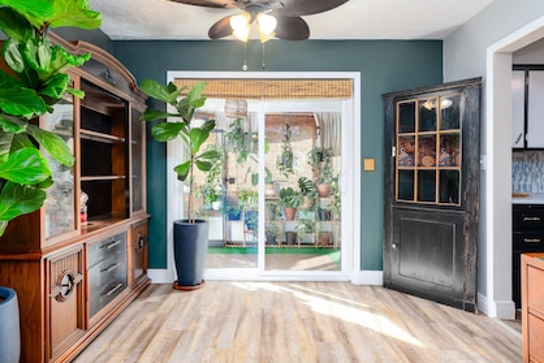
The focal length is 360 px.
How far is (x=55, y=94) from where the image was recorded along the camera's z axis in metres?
1.64

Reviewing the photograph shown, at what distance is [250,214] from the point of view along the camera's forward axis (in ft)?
13.9

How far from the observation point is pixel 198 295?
3.50 metres

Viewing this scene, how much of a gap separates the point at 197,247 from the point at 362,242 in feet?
5.73

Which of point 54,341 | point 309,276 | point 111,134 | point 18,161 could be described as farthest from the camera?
point 309,276

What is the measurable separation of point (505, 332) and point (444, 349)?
658 millimetres

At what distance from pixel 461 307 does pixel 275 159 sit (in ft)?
7.59

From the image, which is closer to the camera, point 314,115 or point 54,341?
point 54,341

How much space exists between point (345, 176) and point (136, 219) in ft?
7.35

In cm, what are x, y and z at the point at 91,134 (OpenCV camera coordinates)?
(-133, -35, 262)

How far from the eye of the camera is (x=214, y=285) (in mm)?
3817

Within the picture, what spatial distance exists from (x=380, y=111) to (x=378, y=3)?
1.20 meters

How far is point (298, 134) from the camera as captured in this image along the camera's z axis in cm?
419

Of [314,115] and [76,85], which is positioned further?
[314,115]

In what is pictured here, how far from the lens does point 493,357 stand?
7.95ft

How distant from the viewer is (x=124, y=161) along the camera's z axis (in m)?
3.30

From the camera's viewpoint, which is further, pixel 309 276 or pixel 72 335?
pixel 309 276

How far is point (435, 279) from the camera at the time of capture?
3.42 meters

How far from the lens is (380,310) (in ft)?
10.5

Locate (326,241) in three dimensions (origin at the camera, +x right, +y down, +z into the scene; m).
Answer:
(0.66, 0.73, 4.47)

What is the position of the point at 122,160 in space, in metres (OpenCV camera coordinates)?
(-1.38, -0.19, 3.30)

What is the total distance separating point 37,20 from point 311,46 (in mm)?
2868

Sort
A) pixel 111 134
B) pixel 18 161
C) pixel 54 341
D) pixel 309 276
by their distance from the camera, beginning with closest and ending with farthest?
pixel 18 161 → pixel 54 341 → pixel 111 134 → pixel 309 276
